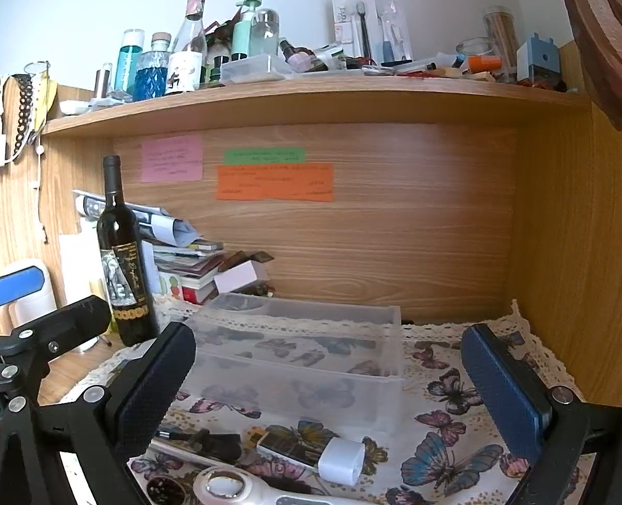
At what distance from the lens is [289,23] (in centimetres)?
46.1

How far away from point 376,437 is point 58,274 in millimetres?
544

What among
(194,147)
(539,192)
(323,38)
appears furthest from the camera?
(194,147)

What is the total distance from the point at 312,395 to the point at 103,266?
0.345m

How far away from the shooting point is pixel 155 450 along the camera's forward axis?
0.238 metres

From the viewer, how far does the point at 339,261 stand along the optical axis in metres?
0.536

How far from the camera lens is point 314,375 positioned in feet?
0.904

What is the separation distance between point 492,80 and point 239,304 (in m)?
0.443

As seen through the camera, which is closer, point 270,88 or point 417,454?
point 417,454

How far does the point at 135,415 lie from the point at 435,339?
453mm

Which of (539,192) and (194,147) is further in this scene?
(194,147)

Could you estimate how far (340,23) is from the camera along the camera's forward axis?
398 millimetres

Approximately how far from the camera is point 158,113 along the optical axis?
1.095ft

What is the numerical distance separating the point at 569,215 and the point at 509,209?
172 mm

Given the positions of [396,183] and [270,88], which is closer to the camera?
[270,88]

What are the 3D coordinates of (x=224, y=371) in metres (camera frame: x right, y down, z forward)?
(-0.089, 0.122, 0.301)

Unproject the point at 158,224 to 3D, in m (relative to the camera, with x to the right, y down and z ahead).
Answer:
(-0.233, -0.040, 0.445)

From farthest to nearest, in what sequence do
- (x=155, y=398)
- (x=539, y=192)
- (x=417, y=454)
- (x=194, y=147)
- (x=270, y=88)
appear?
(x=194, y=147), (x=539, y=192), (x=270, y=88), (x=417, y=454), (x=155, y=398)

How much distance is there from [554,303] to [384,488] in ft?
0.991

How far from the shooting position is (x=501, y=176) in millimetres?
445

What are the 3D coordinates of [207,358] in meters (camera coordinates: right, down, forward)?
(-0.106, 0.108, 0.301)

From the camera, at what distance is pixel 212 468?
203mm

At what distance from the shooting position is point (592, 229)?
0.239 meters
